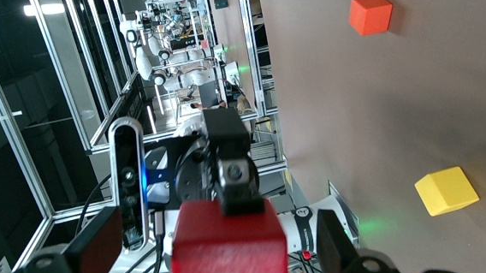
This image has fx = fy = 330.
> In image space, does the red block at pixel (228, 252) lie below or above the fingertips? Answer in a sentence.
In the 2D image, the red block at pixel (228, 252) is below the fingertips.
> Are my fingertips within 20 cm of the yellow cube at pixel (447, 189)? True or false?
False.
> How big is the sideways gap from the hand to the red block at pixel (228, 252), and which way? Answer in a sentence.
Lining my fingers up with the red block at pixel (228, 252) takes a sideways move of 0.4 cm right.
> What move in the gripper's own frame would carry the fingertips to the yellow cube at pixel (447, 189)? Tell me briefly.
You'd move 29.1 cm right, 10.2 cm down and 27.1 cm forward.
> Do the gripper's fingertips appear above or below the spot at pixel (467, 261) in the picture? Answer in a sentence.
In the picture, the gripper's fingertips are above the spot at pixel (467, 261).
